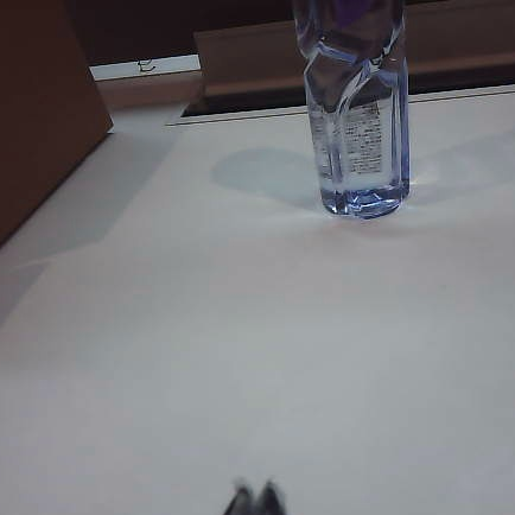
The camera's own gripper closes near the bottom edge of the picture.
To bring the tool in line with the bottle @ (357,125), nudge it right.
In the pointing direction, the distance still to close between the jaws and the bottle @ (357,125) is 26 cm.
